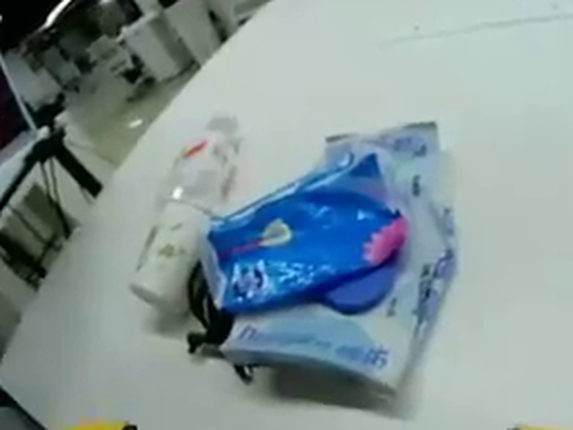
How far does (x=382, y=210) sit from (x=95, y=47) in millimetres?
5072

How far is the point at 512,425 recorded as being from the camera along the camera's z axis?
16.2cm

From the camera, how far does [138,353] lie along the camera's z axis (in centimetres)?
33.5

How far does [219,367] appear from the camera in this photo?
0.281 meters

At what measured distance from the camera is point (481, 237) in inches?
9.82

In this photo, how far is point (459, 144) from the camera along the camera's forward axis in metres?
0.319

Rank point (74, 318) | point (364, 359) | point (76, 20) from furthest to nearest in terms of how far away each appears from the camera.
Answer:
point (76, 20), point (74, 318), point (364, 359)

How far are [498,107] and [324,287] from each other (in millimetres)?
235

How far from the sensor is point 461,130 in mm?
328

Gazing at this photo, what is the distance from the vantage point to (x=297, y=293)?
248 millimetres

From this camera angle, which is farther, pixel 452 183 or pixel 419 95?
pixel 419 95

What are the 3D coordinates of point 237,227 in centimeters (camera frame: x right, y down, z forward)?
(-3.4, 0.9, 28.3)

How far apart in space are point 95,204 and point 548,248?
65.0 centimetres

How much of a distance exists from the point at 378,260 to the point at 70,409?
0.325 meters

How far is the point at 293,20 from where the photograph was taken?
0.830 meters

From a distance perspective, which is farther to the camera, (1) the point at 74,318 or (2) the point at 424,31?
(2) the point at 424,31

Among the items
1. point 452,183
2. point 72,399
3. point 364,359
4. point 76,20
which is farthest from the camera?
point 76,20

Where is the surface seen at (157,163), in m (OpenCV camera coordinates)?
(-0.199, -0.080, 0.609)

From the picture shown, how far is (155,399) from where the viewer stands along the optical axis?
288 mm

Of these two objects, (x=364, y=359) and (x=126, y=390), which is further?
(x=126, y=390)

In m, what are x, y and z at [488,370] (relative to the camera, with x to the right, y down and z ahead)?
(0.108, 0.083, 0.189)

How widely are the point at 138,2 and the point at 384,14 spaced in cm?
470.9

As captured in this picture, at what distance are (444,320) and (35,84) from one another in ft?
17.635
